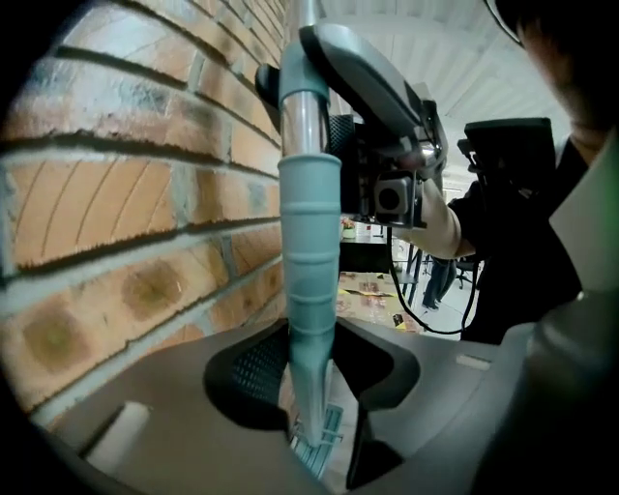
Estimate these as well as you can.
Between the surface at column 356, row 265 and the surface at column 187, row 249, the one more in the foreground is the surface at column 187, row 249.
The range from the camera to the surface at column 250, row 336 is 6.6 centimeters.
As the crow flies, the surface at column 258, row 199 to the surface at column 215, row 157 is 7.8 centimeters.
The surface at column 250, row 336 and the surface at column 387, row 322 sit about 68.4 centimeters from each other.
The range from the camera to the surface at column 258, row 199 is 18.2 centimeters.
